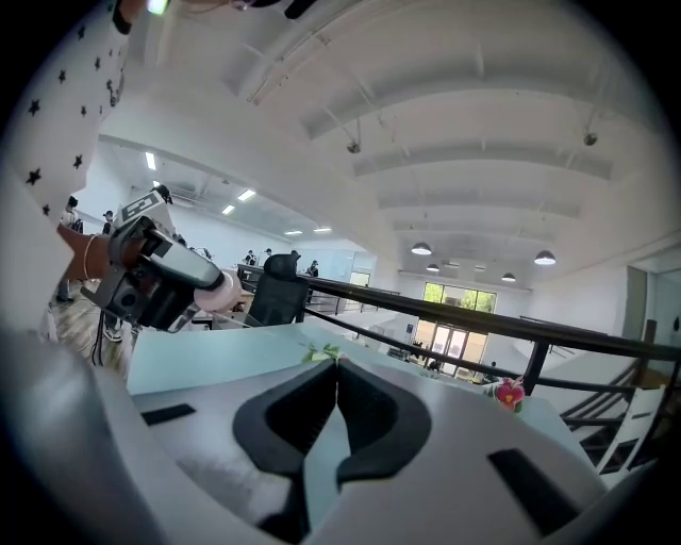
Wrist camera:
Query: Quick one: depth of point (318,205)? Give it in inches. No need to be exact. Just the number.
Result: 122
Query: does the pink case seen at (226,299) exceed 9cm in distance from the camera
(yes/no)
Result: Yes.
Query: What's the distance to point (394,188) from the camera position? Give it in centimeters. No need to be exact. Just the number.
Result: 372
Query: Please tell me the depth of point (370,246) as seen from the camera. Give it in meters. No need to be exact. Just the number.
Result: 4.85
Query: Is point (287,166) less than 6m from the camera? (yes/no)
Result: Yes.
